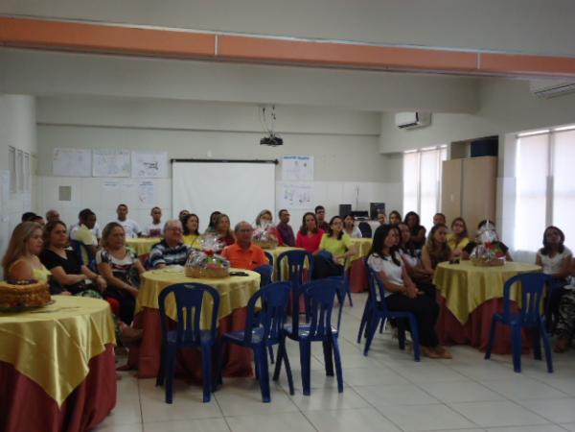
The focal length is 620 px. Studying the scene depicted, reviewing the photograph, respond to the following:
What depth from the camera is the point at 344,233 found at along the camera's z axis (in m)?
8.05

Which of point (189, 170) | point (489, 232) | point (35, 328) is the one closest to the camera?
point (35, 328)

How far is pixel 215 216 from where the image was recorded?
7.89 metres

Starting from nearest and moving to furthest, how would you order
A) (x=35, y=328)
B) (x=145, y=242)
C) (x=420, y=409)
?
(x=35, y=328), (x=420, y=409), (x=145, y=242)

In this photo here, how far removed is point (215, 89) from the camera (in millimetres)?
8695

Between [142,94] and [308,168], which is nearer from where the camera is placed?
[142,94]

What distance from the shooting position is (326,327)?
14.9 feet

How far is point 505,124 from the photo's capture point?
8.98 meters

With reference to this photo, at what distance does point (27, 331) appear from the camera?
129 inches

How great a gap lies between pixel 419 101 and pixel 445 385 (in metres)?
5.69

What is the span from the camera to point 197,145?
12.0m

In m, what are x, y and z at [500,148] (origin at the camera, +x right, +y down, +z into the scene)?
(3.15, -1.00, 9.09)

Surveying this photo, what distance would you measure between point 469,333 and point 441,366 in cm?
81

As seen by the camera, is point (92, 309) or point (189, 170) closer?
point (92, 309)

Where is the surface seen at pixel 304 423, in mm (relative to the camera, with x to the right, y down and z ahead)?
(105, 1303, 3869)

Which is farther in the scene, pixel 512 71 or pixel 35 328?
pixel 512 71

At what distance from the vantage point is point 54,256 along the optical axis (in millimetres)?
4949

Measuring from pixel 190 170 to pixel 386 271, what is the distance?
698 centimetres

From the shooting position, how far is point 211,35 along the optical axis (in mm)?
4691

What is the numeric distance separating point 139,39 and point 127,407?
263 centimetres

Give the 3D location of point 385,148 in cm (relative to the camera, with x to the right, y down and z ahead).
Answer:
(202, -139, 1270)

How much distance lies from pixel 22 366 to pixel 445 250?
14.6 feet

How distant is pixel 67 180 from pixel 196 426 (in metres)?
8.55
